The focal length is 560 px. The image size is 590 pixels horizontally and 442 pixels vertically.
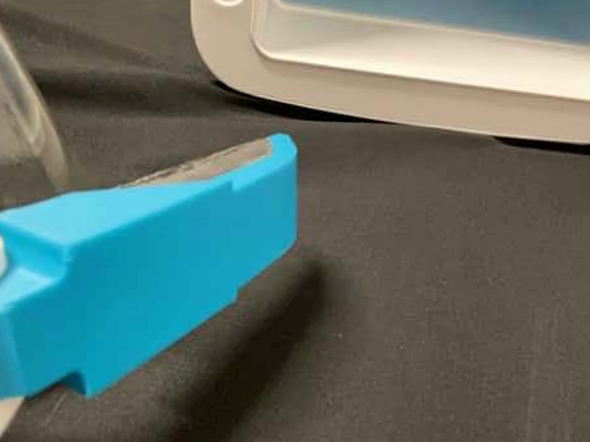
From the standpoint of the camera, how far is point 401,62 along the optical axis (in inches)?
11.57

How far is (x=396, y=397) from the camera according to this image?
0.164m

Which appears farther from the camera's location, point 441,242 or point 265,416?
point 441,242

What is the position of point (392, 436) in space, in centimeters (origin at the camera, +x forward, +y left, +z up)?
(15.4, -2.7, -5.9)

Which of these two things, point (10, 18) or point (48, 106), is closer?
point (48, 106)

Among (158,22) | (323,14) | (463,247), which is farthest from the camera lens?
(158,22)

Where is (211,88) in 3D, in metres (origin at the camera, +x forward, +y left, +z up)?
(0.300, 0.045, 0.071)

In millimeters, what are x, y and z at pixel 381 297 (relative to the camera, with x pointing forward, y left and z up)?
(195, -30, -27)

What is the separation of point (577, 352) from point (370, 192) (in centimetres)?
10.2

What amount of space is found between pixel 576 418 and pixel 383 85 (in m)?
0.180

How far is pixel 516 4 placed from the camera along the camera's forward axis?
0.401 metres

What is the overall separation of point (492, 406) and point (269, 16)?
23.3 cm

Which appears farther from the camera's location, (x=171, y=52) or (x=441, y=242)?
(x=171, y=52)

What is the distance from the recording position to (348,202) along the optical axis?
237 millimetres

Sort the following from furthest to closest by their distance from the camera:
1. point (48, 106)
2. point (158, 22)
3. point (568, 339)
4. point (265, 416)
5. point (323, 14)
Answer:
point (158, 22), point (323, 14), point (48, 106), point (568, 339), point (265, 416)

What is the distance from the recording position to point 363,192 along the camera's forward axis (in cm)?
24.3

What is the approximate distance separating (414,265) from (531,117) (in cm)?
13.2

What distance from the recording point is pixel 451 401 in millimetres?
164

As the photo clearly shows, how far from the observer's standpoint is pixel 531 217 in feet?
0.789

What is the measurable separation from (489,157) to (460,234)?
70 mm

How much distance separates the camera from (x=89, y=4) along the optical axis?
0.391 metres

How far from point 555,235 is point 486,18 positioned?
0.195 meters

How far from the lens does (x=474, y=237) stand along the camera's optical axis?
22.6 centimetres
